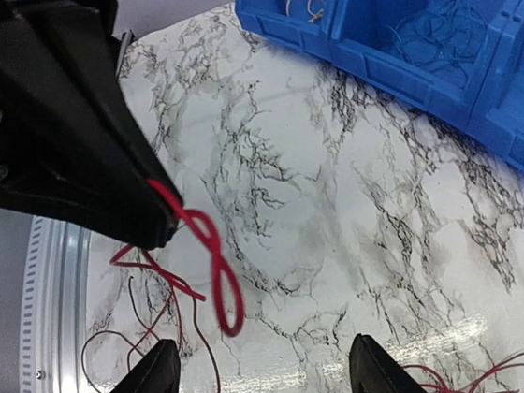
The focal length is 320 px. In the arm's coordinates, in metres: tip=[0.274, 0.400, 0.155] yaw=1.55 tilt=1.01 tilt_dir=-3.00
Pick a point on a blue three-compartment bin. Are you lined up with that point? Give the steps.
Blue three-compartment bin: at (469, 45)
Going straight down, the gripper lands at: (314, 360)
Offset right in the image ≈ 0.228 m
Offset up in the image ≈ 0.306 m
Image right, in the arm's axes = (cos(yaw), sin(yaw)) = (cos(1.55), sin(1.55)) = (0.021, 1.000)
Image up, in the arm's axes = (-sin(yaw), cos(yaw)) = (-1.000, 0.021)
Move = offset right * image right + offset up * image up = 0.228 * (0.021, 1.000) + 0.306 * (-1.000, 0.021) = (-0.301, 0.234) m
Target = tip + move = (0.274, 0.400) + (-0.301, 0.234) = (-0.027, 0.634) m
Length of the move = sqrt((-0.301)^2 + 0.234^2) = 0.381 m
Lined up (within 0.02 m)? 0.381 >= 0.02, so no
